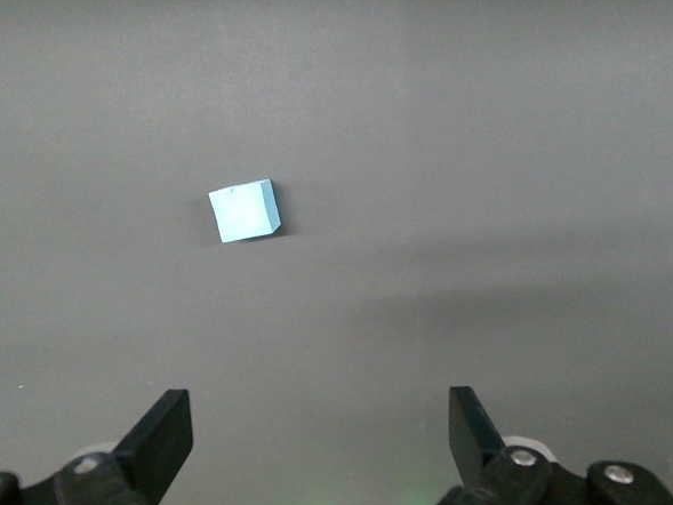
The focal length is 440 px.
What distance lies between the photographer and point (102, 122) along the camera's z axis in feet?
1.79

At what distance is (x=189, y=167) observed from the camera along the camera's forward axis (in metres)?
0.56

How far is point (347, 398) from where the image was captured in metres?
0.62

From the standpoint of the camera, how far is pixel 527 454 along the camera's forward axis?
0.345 ft

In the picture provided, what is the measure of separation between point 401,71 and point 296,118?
13.6 cm

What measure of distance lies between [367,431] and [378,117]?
430 millimetres

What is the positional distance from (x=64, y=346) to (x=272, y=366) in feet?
0.95

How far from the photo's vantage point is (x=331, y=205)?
55.6 cm

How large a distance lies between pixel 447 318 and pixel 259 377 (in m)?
0.27

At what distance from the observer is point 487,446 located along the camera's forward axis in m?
0.11

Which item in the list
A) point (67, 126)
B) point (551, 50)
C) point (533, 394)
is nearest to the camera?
point (551, 50)

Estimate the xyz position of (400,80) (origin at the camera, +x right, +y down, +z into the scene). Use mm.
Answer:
(75, -202, 516)

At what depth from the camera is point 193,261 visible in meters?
0.58

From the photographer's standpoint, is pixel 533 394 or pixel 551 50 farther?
pixel 533 394

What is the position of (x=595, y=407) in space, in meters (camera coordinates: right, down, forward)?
(0.363, 0.217, 0.606)

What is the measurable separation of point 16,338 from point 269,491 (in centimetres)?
41.9

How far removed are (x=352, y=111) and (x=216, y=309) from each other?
0.31 metres

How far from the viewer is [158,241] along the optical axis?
1.901 ft

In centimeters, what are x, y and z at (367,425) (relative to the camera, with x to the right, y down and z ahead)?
(4.4, 24.6, 62.9)

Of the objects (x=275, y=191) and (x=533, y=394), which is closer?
(x=275, y=191)

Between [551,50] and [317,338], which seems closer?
[551,50]

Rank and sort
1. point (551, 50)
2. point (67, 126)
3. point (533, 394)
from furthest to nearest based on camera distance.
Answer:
point (533, 394)
point (67, 126)
point (551, 50)

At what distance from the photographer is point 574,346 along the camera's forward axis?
1.921 feet
